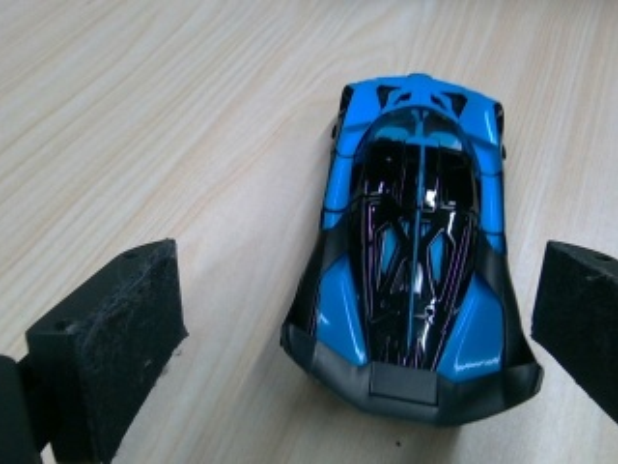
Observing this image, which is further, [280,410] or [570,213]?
[570,213]

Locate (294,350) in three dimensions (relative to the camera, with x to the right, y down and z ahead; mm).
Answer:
(-4, 32, 113)

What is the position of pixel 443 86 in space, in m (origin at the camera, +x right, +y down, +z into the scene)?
(0.054, -0.058, 0.166)

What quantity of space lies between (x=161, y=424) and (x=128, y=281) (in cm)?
8.2

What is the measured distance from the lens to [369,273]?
0.408ft

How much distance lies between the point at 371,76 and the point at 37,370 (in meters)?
0.199

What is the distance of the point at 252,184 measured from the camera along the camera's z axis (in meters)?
0.183

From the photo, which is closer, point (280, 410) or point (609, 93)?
point (280, 410)

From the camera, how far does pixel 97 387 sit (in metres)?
0.063

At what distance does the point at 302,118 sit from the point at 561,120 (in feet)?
0.402

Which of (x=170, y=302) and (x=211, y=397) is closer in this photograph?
(x=170, y=302)

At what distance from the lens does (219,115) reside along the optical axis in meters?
0.206

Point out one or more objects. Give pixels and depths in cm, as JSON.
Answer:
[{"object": "pale wooden tabletop", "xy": [105, 116], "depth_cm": 21.0}, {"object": "blue toy car", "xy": [414, 252], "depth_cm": 12.5}]

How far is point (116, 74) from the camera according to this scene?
0.745 feet

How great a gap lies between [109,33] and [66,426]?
0.816 feet

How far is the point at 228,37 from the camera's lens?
9.40 inches

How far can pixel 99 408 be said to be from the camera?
63 mm

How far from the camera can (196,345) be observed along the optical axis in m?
0.147
